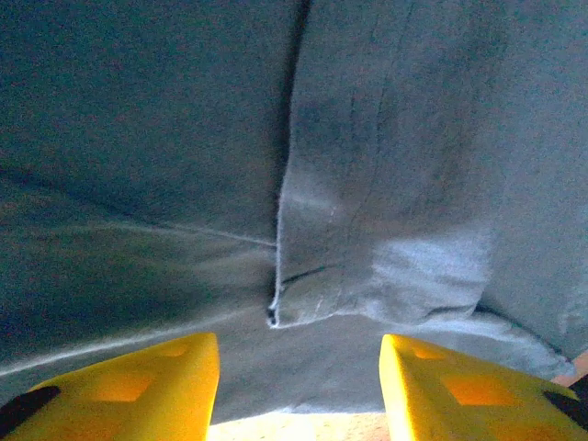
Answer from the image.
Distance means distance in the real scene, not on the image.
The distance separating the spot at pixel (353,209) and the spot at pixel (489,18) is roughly 5.7cm.
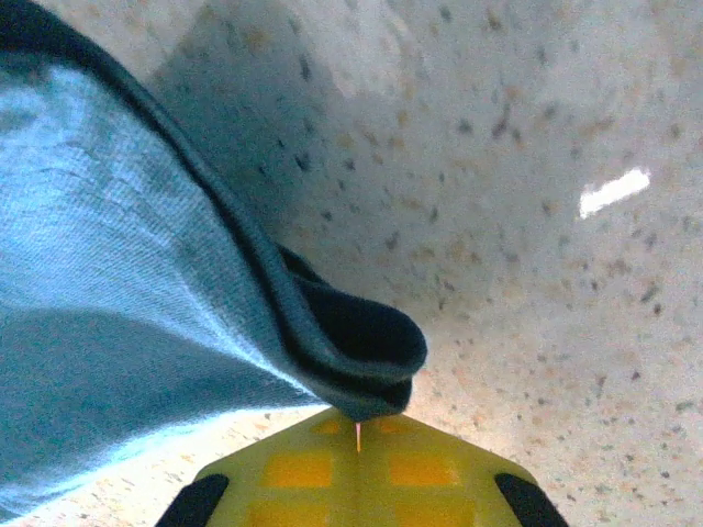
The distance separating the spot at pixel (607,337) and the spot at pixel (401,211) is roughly 5.2cm.
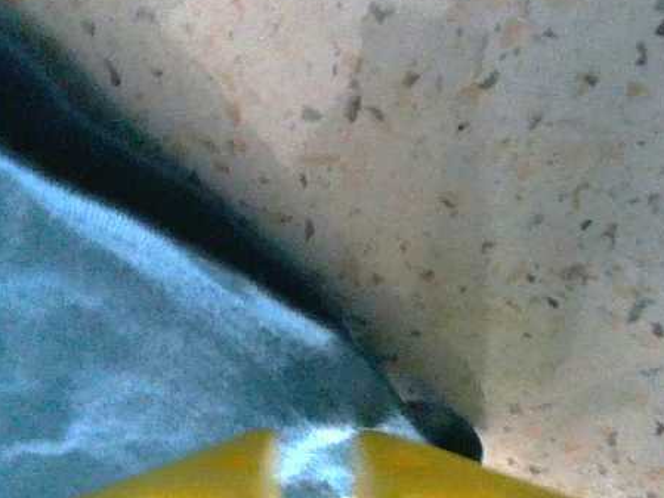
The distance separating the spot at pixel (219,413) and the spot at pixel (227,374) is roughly 1.1cm.
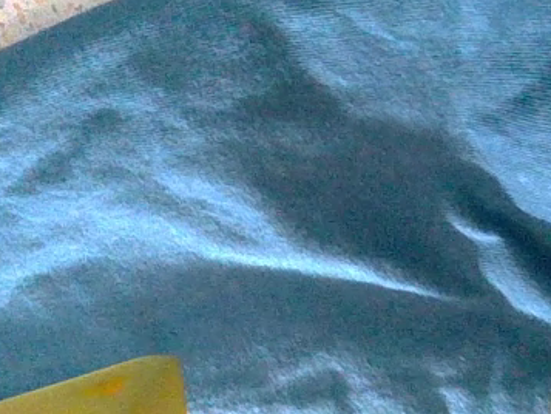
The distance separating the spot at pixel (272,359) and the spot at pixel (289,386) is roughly 0.9cm.
